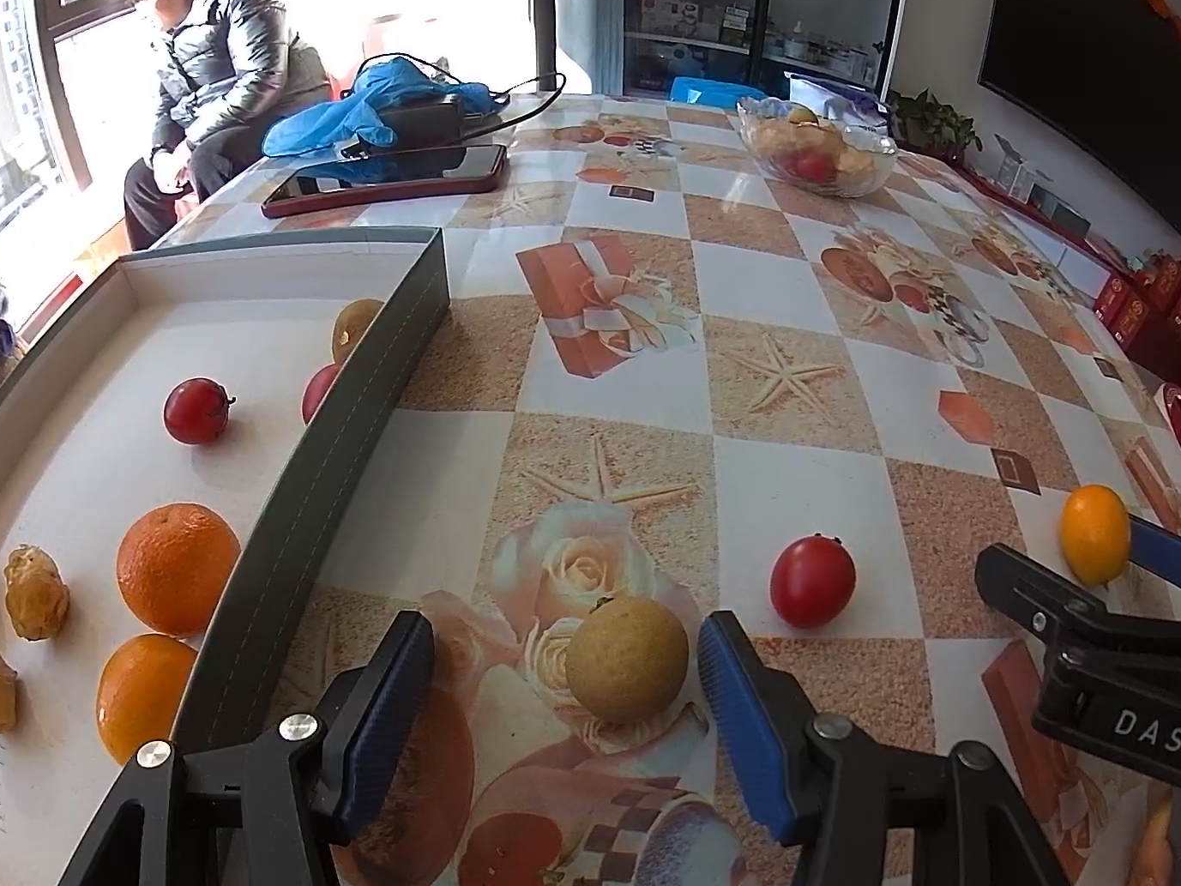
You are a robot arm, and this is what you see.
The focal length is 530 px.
- The small brown fruit at pixel (627, 657) less wide than 2 inches?
- yes
- Tell which is farther away: the red tomato at pixel (813, 576) or the phone.
- The phone is deeper.
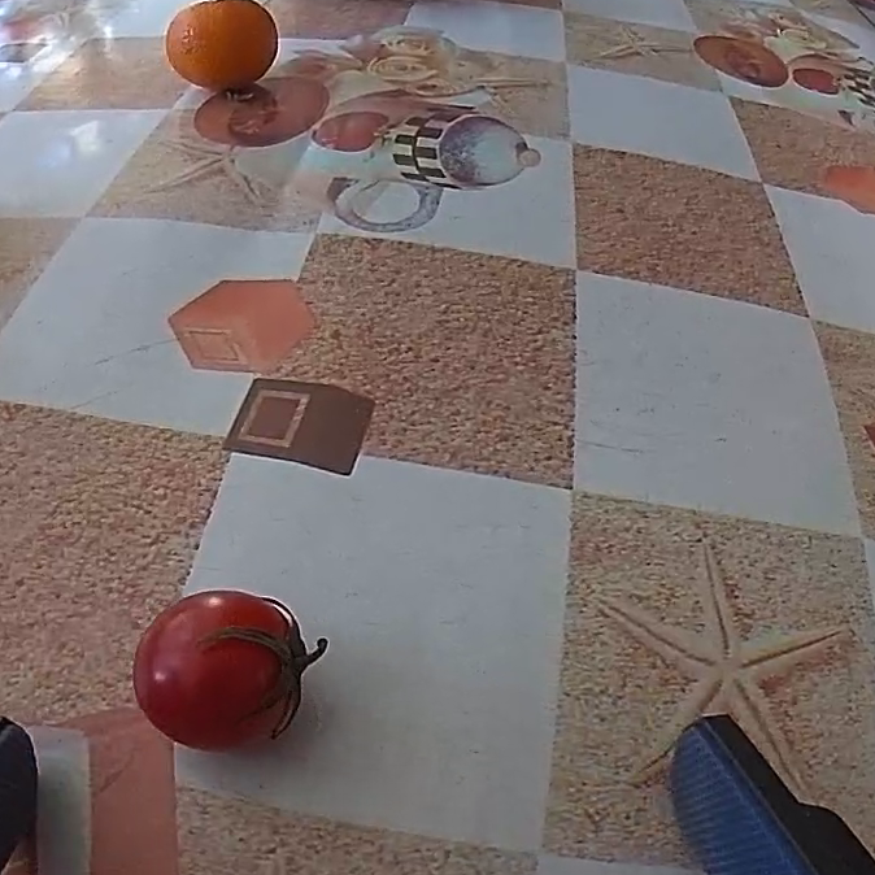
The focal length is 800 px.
- The red tomato at pixel (223, 661) less wide than 0.5 inches?
- no
